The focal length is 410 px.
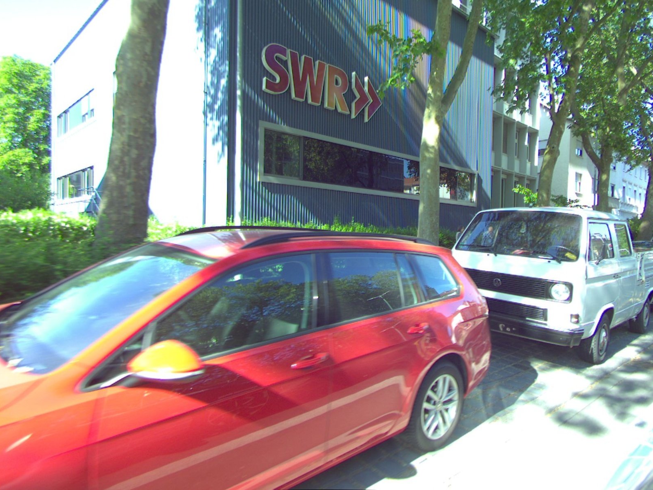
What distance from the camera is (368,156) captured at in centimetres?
1641

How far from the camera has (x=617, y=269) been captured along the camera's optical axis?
4.99 meters

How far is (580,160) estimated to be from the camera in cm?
3697

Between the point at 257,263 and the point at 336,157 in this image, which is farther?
the point at 336,157

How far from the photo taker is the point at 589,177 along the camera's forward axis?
127 feet

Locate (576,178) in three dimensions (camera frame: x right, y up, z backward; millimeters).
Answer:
(22588, 5814, -36510)

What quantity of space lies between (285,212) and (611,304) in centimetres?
1030

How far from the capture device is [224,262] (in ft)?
6.44

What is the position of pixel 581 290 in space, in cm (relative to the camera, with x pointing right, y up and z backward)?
(278, -48, -443)

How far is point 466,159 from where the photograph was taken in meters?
21.3

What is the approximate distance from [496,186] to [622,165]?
28.6 meters

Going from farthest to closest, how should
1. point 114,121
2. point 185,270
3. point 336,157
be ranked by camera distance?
point 336,157
point 114,121
point 185,270

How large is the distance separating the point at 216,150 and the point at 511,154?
22216mm

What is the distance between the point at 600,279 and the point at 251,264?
4.42 metres

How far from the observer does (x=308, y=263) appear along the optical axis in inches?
93.6

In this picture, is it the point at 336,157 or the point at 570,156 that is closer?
the point at 336,157

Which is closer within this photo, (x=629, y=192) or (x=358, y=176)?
(x=358, y=176)

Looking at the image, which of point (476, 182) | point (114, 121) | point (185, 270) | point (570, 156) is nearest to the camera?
point (185, 270)

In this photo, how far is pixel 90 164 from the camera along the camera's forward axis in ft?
71.6

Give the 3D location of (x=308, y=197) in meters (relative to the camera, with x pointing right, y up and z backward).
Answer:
(-0.66, 1.65, -14.47)

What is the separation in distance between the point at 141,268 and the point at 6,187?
17.4 m

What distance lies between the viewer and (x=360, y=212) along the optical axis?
16.2 m

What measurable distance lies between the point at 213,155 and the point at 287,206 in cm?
289
